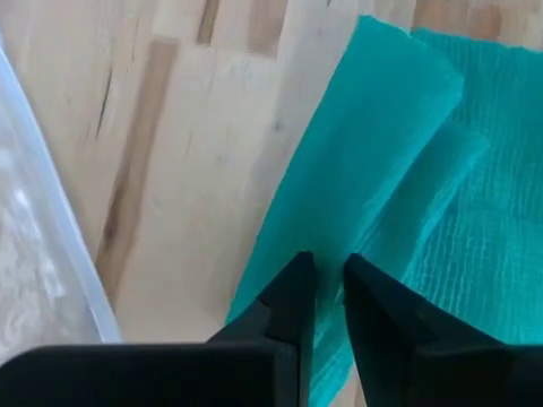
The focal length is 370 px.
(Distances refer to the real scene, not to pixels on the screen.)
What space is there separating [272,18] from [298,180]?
5.7cm

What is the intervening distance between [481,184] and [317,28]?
2.88 inches

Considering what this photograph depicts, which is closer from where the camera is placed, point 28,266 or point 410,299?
point 410,299

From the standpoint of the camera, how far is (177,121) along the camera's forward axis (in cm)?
12.0

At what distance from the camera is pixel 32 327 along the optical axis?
11.4 centimetres

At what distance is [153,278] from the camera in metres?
0.11

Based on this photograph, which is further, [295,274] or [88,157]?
[88,157]

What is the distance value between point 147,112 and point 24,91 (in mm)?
41

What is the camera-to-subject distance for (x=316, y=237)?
0.355 feet

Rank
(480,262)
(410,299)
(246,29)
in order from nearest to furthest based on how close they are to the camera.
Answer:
(410,299)
(480,262)
(246,29)

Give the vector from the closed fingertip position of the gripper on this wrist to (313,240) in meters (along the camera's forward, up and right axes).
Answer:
(0.000, 0.008, -0.005)

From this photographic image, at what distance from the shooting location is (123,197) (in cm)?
11.8

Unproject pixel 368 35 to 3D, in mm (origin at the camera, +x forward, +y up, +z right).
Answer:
(116, 54, 31)

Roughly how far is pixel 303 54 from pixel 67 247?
9.7 cm

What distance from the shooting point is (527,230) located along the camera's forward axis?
10.4 centimetres

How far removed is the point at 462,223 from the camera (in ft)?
0.34

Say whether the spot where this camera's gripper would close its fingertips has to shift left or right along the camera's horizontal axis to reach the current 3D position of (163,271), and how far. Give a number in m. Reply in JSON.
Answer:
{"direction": "left", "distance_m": 0.051}

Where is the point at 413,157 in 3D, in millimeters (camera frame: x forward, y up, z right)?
(106, 14, 42)

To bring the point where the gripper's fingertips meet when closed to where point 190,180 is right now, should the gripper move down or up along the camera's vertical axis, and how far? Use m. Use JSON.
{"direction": "up", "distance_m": 0.026}

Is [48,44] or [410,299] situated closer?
[410,299]

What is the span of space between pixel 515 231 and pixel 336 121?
2.47 inches

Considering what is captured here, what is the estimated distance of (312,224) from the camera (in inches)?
4.29

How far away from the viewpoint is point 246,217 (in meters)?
0.12

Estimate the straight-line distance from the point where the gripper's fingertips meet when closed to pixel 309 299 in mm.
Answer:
31

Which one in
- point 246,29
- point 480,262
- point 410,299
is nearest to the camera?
point 410,299

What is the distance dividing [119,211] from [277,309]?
0.07m

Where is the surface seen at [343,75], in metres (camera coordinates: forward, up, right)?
(0.115, 0.041, 0.023)
